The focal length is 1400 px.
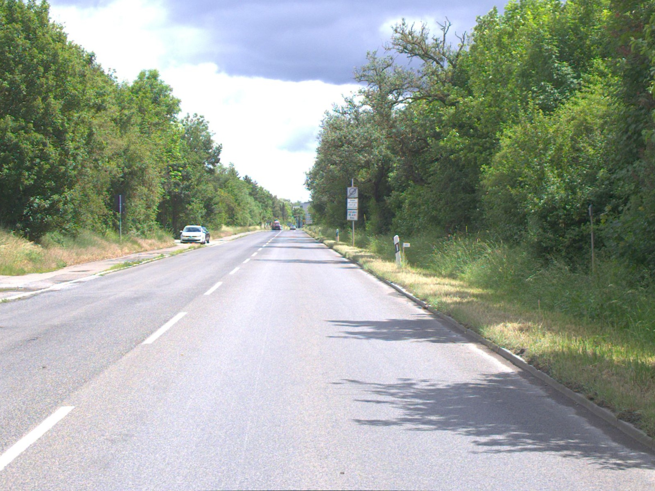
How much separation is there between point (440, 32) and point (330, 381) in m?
42.3

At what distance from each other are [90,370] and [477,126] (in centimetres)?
4043

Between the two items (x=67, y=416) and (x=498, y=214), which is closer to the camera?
(x=67, y=416)

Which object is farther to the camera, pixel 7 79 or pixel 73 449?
pixel 7 79

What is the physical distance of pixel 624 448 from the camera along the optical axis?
32.0 feet

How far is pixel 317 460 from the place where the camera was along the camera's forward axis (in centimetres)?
906

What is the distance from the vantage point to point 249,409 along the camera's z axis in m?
11.6

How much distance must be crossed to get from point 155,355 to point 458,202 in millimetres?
38965

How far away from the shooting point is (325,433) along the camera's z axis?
1030 centimetres

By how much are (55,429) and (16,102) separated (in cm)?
4364

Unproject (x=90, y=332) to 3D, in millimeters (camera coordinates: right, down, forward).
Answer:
(-3397, 1236, 20093)

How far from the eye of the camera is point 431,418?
1112 centimetres

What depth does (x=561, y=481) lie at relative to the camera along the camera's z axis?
27.8 ft

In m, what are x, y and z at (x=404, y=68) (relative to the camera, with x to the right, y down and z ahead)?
(3.15, -7.19, 57.38)

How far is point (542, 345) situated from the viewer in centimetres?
1567

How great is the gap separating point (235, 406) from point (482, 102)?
126 ft

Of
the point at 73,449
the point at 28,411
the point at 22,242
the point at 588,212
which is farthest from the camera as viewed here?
the point at 22,242

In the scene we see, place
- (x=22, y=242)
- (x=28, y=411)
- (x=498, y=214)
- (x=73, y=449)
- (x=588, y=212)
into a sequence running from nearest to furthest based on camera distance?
1. (x=73, y=449)
2. (x=28, y=411)
3. (x=588, y=212)
4. (x=498, y=214)
5. (x=22, y=242)

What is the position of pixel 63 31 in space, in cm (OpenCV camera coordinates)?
(-1014, -817, 5370)

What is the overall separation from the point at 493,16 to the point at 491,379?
35655 mm

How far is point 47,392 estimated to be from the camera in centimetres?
1274

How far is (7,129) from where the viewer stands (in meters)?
51.5

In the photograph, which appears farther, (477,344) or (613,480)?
(477,344)
